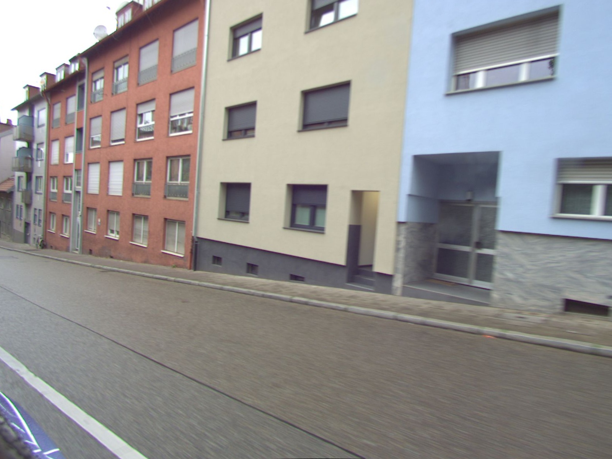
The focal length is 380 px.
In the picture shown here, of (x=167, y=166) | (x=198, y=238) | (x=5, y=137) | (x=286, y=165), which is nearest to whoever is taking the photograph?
(x=286, y=165)

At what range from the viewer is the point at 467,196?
931 centimetres

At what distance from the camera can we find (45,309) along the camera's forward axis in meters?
8.27

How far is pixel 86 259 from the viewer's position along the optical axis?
24006mm

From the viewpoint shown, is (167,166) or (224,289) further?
(167,166)

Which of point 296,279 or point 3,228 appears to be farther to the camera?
point 3,228

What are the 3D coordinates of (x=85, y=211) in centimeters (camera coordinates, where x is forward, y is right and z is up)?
(2509, -1409, 111)

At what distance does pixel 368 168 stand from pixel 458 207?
2.53 meters

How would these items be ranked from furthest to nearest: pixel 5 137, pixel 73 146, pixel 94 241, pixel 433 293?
pixel 5 137
pixel 73 146
pixel 94 241
pixel 433 293

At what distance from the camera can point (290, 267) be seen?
11644 mm

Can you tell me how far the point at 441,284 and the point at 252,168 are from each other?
23.0 ft

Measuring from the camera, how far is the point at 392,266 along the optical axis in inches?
357

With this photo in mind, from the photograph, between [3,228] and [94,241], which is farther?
[3,228]

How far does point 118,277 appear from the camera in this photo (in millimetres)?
15142

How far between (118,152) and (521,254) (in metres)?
20.8

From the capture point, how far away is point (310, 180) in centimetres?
1097

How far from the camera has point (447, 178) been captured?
9.65 m

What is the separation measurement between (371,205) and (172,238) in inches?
401

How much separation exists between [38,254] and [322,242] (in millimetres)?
26481

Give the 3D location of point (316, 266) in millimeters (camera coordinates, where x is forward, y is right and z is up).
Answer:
(10866, 315, -1037)

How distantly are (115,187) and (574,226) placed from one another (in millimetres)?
21929

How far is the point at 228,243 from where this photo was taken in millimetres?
13810

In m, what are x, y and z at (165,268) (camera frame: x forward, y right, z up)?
(17.45, -6.30, -1.72)
